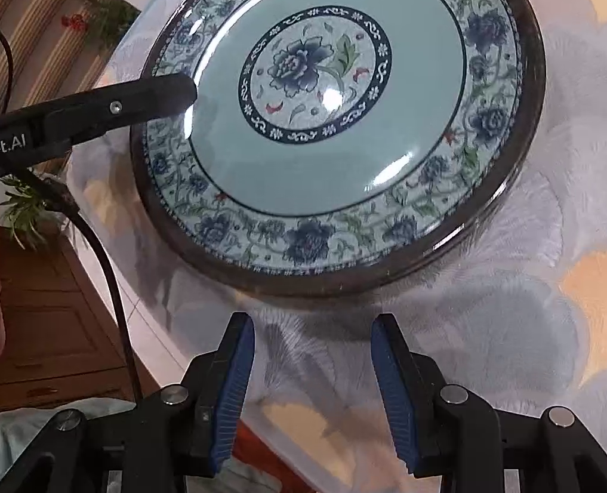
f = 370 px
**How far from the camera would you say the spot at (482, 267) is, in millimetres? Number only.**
116

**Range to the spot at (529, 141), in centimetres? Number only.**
8.9

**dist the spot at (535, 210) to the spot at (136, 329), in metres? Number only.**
1.337

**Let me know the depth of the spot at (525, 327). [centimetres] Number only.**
10.8

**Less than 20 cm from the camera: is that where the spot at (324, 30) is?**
Yes

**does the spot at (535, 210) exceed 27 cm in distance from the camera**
No

